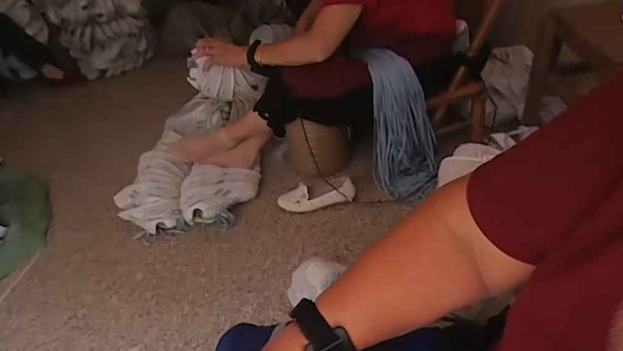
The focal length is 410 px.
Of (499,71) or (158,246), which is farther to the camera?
(499,71)

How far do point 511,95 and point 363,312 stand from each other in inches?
46.90

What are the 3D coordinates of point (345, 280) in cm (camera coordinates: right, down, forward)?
(2.8, 8.8, 34.1)

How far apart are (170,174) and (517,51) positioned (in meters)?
1.275

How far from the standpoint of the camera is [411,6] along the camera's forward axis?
121.6 centimetres

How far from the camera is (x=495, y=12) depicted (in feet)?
3.710

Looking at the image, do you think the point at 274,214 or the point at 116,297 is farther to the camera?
the point at 274,214

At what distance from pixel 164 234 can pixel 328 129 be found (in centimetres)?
59.7

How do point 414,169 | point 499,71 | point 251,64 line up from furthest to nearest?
point 499,71 > point 414,169 > point 251,64

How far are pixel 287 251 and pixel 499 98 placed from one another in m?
0.811

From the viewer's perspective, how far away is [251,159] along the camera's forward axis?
136.2 cm

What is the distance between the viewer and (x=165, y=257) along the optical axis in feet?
3.992

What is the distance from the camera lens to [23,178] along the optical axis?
1.626m

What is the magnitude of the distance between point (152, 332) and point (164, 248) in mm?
285

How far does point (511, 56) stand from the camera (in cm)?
147.6

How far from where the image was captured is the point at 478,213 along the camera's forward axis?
0.990 ft

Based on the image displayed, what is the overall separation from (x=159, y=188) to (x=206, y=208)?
0.548 feet

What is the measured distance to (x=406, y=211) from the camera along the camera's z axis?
119.4 cm

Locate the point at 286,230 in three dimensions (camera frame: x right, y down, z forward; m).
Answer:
(-0.073, 0.162, 1.209)

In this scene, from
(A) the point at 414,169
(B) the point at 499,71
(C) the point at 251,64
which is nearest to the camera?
(C) the point at 251,64

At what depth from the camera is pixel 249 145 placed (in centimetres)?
132.9

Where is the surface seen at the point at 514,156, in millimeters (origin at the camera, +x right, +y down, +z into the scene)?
(149, -13, 301)

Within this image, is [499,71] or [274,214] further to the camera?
[499,71]
